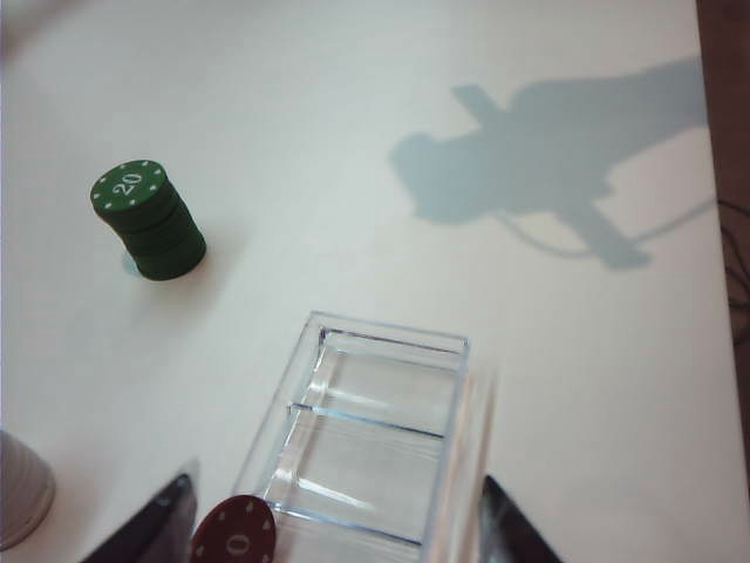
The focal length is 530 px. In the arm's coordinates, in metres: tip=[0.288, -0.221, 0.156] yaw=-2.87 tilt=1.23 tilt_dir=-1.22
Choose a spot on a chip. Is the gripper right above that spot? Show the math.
Chip: pixel (234, 533)
Going straight down, the gripper lands: below the image
Error right in the image ~ -0.063 m
Error up in the image ~ 0.023 m
Image right, in the arm's axes = (cos(yaw), sin(yaw)) = (cos(-2.87), sin(-2.87)) = (-0.963, -0.268)
Image up, in the arm's axes = (-sin(yaw), cos(yaw)) = (0.268, -0.963)
Move = error right * image right + error up * image up = -0.063 * (-0.963, -0.268) + 0.023 * (0.268, -0.963) = (0.067, -0.005) m
Target = tip + move = (0.288, -0.221) + (0.067, -0.005) = (0.355, -0.226) m
Distance to move = sqrt(0.067**2 + (-0.005)**2) = 0.067 m
Lined up (within 0.02 m)? 0.067 >= 0.02, so no
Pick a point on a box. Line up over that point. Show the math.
Box: pixel (387, 411)
Going straight down, the gripper lands: below the image
Error right in the image ~ -0.015 m
Error up in the image ~ 0.080 m
Image right, in the arm's axes = (cos(yaw), sin(yaw)) = (cos(-2.87), sin(-2.87)) = (-0.963, -0.268)
Image up, in the arm's axes = (-sin(yaw), cos(yaw)) = (0.268, -0.963)
Move = error right * image right + error up * image up = -0.015 * (-0.963, -0.268) + 0.080 * (0.268, -0.963) = (0.036, -0.073) m
Target = tip + move = (0.288, -0.221) + (0.036, -0.073) = (0.324, -0.294) m
Distance to move = sqrt(0.036**2 + (-0.073)**2) = 0.081 m
Lined up before moving (within 0.02 m)? 0.081 >= 0.02, so no
